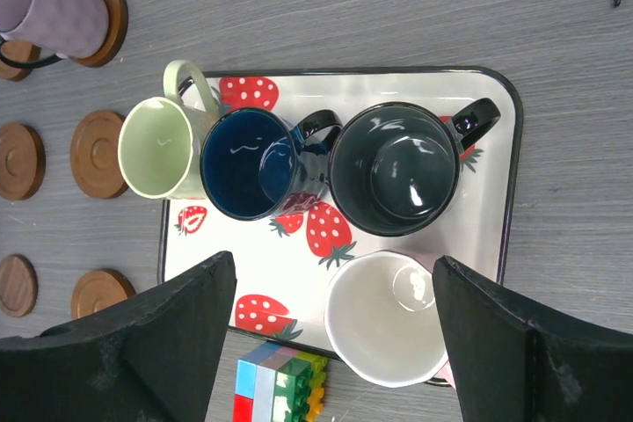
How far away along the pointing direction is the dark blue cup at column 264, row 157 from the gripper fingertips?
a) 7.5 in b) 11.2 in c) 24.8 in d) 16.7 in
a) 7.5 in
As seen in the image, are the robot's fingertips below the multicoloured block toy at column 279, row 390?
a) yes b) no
b) no
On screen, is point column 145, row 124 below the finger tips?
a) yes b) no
b) no
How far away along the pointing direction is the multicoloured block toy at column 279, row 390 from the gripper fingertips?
0.4 in
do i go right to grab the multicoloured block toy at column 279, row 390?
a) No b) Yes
a) No
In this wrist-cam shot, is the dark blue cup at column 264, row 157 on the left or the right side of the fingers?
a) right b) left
b) left
